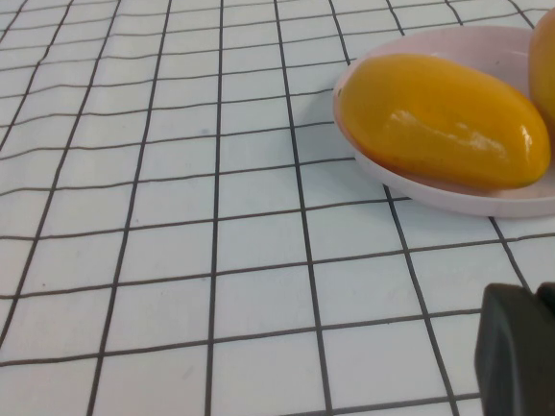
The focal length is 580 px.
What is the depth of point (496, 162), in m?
0.280
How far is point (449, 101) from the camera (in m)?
0.291
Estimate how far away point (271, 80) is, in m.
0.422
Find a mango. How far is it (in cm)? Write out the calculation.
Position in the image: (425, 115)
Edges: (339, 102), (548, 138)
Size in the image = √((548 − 339)² + (138 − 102)²) = 212 px
True size ≈ 11.1 cm
Depth = focal length × true size / size in the image = 580 × 11.1 / 212 = 30.4 cm
